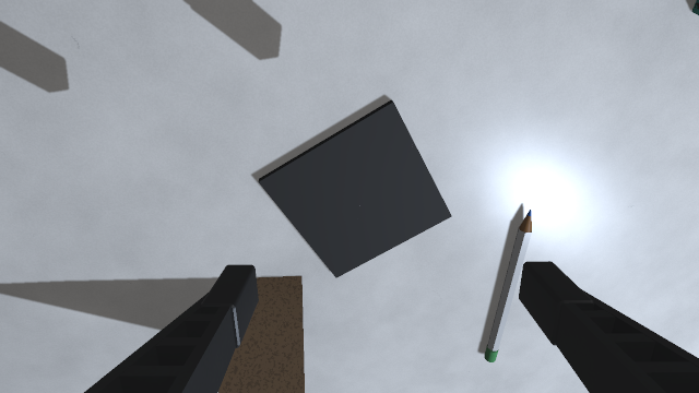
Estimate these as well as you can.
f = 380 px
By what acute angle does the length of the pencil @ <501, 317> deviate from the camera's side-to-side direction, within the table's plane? 90°
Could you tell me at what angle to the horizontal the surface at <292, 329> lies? 65°
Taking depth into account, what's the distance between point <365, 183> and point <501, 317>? 0.137 meters
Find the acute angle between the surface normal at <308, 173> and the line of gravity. 0°
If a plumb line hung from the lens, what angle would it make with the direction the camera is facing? 30°
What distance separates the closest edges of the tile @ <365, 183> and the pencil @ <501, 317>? 0.043 meters
